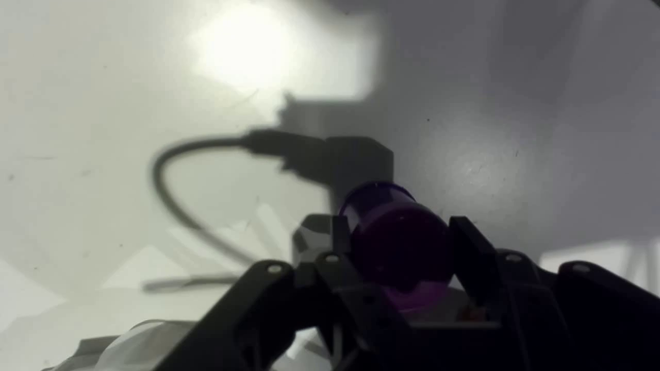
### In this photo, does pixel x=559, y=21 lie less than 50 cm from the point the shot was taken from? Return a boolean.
True

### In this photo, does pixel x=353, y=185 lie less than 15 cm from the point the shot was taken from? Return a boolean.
False

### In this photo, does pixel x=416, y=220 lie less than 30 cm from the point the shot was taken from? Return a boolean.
True

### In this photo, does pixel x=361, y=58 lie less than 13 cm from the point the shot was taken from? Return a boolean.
False

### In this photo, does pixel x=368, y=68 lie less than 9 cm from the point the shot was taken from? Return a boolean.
False

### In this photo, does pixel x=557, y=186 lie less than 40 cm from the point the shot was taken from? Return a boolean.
True

